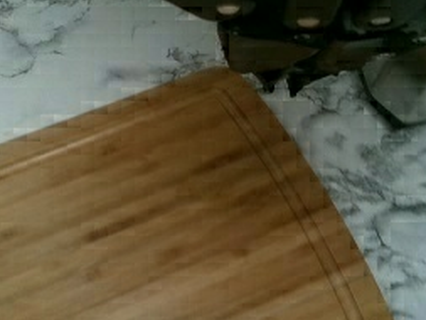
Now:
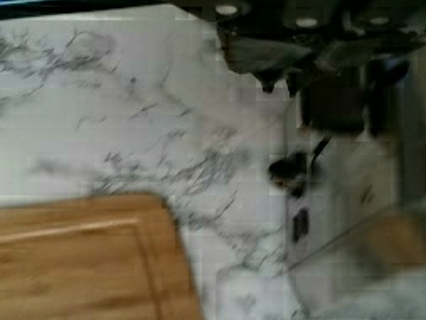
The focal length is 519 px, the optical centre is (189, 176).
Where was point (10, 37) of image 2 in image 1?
out of view
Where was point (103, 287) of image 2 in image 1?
[206, 150]
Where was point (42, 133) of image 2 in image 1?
[104, 47]
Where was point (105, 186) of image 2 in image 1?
[175, 76]
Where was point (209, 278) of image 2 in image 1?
[296, 127]
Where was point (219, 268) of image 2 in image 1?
[302, 117]
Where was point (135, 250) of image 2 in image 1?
[224, 115]
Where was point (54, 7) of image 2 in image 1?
out of view
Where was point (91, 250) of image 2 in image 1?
[185, 123]
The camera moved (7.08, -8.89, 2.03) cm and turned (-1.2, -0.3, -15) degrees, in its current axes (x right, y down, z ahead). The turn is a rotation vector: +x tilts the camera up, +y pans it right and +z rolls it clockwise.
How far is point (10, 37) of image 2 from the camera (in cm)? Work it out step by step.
In image 1: out of view, so can't triangulate
Estimated depth ≈ 39.9 cm
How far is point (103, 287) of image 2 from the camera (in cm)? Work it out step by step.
In image 1: (206, 150)
Lens distortion: small
Corrected for the turn = (206, 150) rotated by (1.2, 0.3, 15) degrees = (216, 145)
Parallax in y = 145 − 287 = -142 px
Pixels from centre = 145 − 176 = -31 px
Depth = (focal length × move down − pixels from centre × move ahead) ÷ parallax = (519 × (-8.89) − (-31) × 2.03) ÷ (-142) = (-4613.91 − (-62.93)) ÷ (-142) = -4550.98 ÷ (-142) = 32.0 cm
